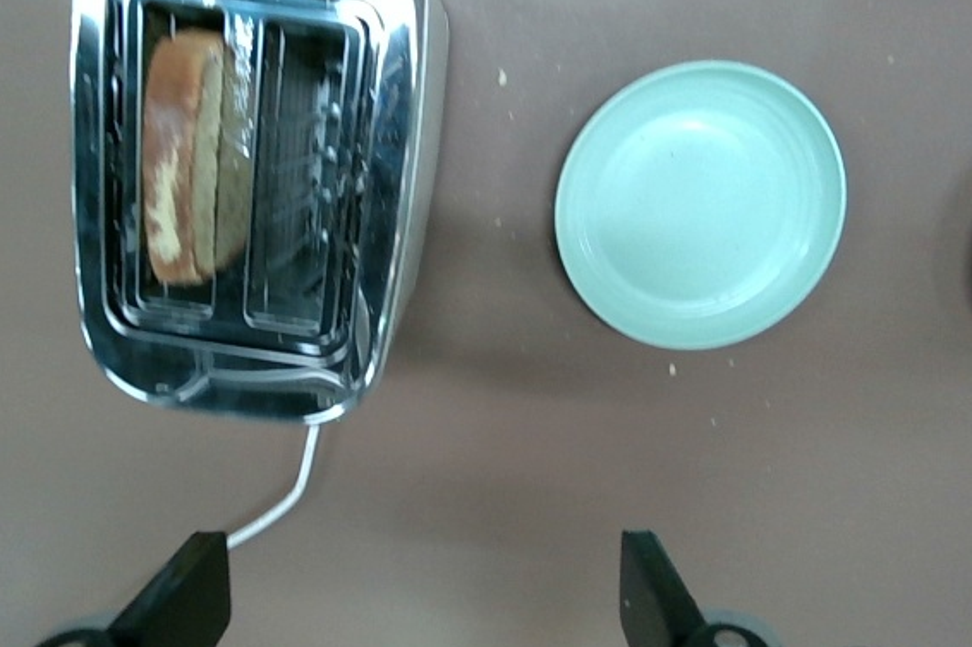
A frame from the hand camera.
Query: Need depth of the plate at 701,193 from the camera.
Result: 47.1 cm
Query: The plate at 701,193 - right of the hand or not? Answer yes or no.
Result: yes
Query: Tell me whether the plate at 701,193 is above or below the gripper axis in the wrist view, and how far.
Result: up by 10.6 cm
